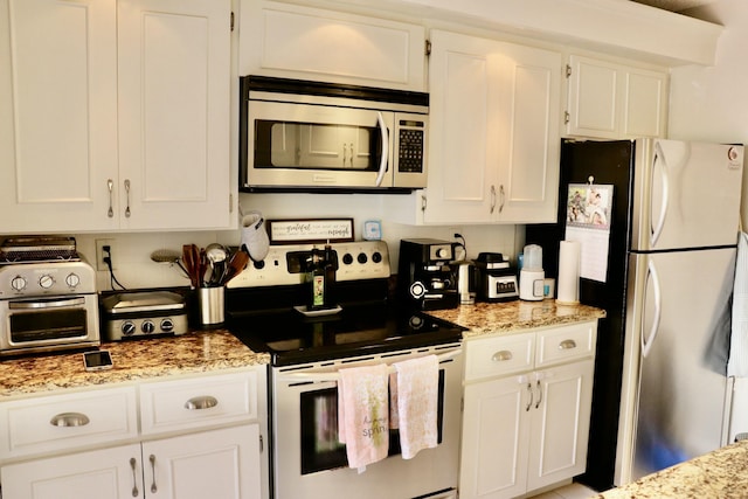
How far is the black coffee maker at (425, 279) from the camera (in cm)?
295.5
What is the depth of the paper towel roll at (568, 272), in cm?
316.8
